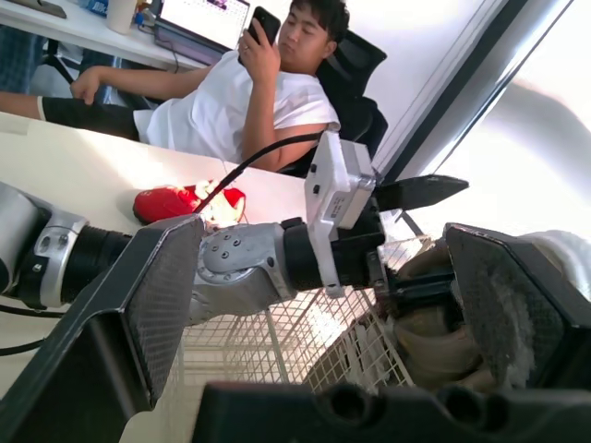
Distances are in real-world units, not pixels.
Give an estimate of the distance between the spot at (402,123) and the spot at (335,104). 8.6 inches.
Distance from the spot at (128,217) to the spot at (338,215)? 15.9 inches.
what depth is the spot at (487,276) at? 3.1 inches.
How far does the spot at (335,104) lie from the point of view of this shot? 42.8 inches.
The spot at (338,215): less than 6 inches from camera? Nope.
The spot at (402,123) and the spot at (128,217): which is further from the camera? The spot at (402,123).
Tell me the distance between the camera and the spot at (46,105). 39.2 inches.
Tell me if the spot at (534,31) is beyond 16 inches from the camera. Yep.
